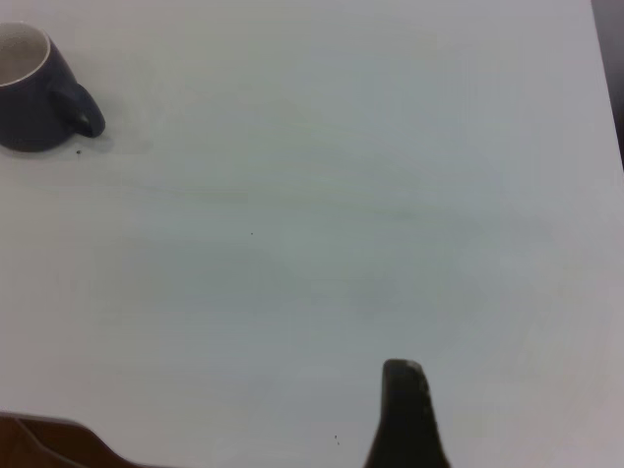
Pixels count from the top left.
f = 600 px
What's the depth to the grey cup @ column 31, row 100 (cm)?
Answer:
51.1
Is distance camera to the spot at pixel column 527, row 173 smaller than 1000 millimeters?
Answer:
Yes
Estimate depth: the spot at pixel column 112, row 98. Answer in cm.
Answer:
59.9
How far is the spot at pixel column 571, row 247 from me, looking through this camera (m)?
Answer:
0.527
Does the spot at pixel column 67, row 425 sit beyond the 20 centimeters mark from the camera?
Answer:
Yes
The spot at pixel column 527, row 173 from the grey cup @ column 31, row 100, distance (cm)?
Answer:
44.5
